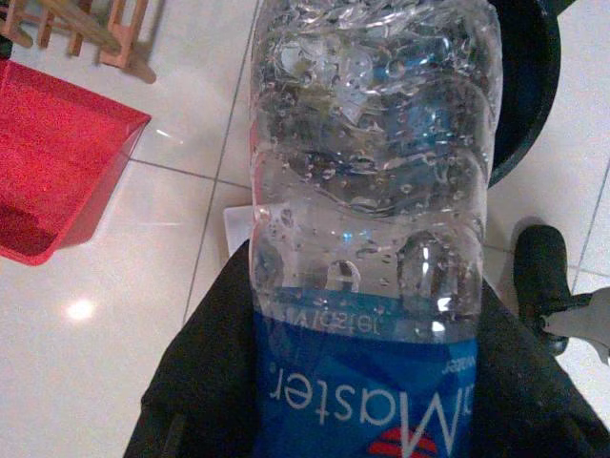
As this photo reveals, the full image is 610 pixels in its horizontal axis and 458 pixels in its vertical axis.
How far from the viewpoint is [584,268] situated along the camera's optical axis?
57.8 centimetres

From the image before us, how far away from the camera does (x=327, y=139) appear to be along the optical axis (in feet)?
0.241

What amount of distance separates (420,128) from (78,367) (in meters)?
0.694

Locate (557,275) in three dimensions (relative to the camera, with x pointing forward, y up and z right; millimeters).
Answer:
(573, -67, 377)

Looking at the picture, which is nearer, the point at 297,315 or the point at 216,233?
the point at 297,315

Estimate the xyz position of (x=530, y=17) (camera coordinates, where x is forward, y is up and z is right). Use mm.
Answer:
(319, 178, 188)

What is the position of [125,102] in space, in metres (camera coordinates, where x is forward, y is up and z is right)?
(0.579, 0.192, -0.272)

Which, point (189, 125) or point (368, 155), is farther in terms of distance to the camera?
point (189, 125)

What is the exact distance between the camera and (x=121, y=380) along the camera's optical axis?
1.971 feet

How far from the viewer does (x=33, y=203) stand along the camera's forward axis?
604 millimetres

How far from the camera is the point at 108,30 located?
1.577 feet

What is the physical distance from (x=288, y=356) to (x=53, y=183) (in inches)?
26.53

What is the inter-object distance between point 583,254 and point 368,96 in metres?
0.652

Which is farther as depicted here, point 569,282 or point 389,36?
point 569,282

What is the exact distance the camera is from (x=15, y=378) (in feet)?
2.003

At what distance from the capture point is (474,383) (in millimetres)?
64

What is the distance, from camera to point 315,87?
7.6 cm

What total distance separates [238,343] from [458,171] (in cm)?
5.0

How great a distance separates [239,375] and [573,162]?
67.7 cm

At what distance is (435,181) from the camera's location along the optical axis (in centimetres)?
6.9

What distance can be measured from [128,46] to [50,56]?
15.8 cm
